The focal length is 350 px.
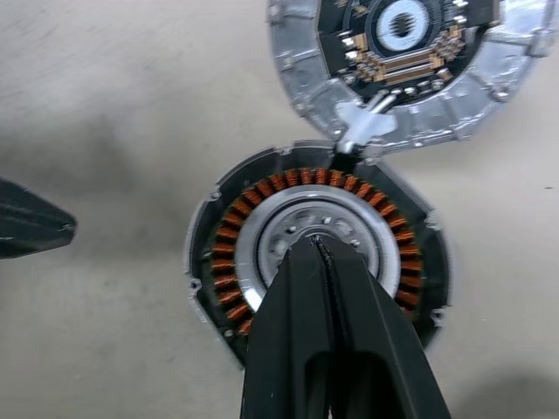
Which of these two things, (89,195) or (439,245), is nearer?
(439,245)

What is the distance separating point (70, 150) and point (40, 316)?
8.0 cm

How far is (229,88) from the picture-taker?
19.1 centimetres

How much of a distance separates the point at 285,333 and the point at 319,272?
1.5 cm

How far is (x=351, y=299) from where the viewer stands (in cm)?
6.6

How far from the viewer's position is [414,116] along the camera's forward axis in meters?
0.13

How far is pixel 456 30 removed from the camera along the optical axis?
11.8cm

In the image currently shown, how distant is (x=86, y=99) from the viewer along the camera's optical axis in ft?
0.61

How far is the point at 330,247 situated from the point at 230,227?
56 mm

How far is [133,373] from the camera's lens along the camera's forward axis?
12.9 cm

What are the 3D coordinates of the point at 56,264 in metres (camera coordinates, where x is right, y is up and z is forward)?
(-0.093, -0.023, 0.146)

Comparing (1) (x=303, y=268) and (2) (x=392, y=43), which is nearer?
(1) (x=303, y=268)

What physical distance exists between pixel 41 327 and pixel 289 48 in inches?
5.63

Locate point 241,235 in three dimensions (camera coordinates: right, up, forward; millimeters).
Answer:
(-13, -9, 129)

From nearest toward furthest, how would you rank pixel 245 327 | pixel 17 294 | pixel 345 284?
pixel 345 284
pixel 245 327
pixel 17 294

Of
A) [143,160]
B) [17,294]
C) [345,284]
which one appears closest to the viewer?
[345,284]

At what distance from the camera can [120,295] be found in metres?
0.14

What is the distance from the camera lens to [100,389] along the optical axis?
0.13 metres

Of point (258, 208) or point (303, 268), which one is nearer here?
point (303, 268)

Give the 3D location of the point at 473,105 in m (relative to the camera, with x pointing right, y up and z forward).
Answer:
(0.072, 0.038, 0.126)

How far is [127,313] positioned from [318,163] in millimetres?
99

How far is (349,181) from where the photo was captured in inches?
5.62

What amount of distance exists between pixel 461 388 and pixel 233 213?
0.11m
